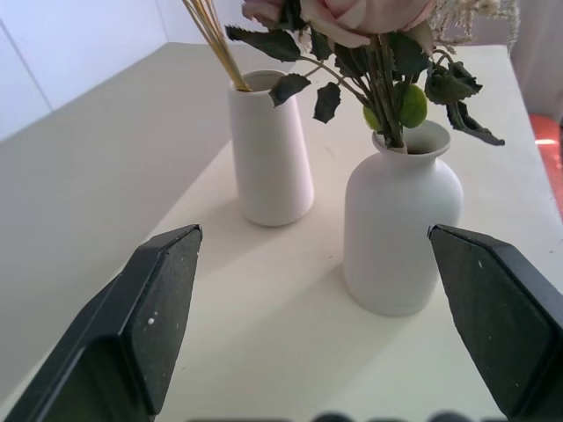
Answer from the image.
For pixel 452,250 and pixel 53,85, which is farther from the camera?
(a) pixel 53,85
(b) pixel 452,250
a
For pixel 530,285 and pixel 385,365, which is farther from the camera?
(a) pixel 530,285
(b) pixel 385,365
b
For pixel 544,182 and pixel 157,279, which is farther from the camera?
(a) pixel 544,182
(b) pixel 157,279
a
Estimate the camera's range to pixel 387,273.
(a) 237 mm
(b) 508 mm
a
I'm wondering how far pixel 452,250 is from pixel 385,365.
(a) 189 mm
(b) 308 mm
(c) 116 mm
a
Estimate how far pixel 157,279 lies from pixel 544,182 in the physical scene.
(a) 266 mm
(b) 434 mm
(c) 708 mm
b
